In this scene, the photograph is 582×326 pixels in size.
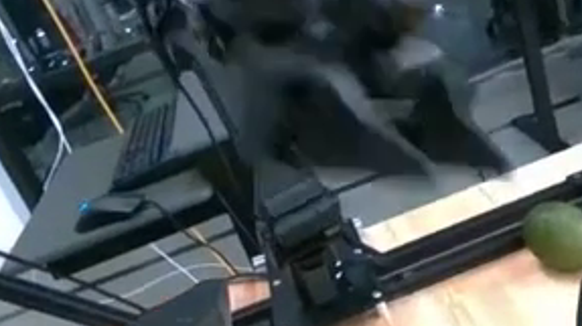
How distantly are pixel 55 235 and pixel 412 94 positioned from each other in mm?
881

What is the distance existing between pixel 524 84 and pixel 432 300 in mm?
3114

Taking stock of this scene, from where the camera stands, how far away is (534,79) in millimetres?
2771

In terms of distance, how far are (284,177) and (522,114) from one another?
278.0cm

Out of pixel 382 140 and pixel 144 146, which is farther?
pixel 144 146

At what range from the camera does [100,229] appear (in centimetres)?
106.6

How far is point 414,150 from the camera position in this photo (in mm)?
349

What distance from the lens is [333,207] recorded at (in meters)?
0.684

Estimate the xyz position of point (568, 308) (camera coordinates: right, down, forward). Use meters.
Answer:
(0.265, 0.139, 0.597)

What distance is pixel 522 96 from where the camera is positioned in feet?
11.206

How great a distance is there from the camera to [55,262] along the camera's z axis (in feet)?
3.429

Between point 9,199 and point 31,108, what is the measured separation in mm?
507

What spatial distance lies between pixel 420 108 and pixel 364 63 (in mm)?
41

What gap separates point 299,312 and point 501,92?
3.101 meters

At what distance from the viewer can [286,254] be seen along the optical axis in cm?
69.9

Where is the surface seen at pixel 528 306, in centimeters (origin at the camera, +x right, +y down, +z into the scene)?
(23.4, 14.2, 62.2)

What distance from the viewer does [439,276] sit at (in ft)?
2.355

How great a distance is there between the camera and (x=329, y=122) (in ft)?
1.215

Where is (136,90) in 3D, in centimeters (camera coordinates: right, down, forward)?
(-83.3, -39.7, 369.7)
